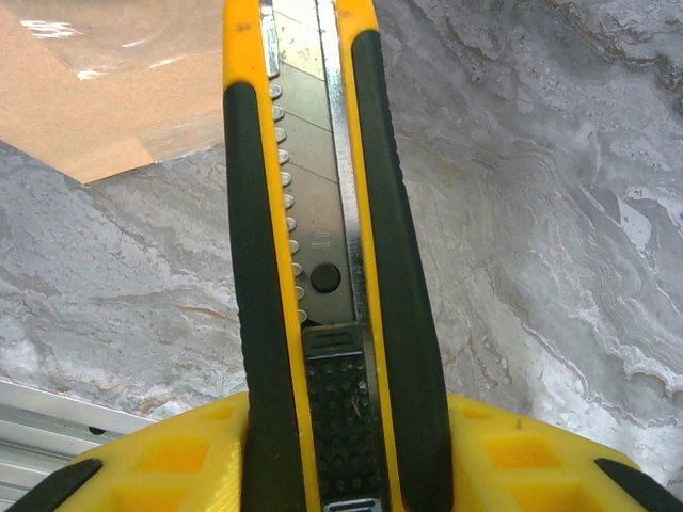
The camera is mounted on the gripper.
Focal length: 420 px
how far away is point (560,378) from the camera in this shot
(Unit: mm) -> Looks like 265 mm.
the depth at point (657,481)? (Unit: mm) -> Around 61 mm.
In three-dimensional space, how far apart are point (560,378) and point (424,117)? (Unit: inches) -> About 7.3 in.
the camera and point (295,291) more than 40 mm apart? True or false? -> true
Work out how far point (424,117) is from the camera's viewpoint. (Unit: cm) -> Roughly 25.6 cm.
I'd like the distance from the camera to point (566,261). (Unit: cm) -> I'd say 26.8 cm.
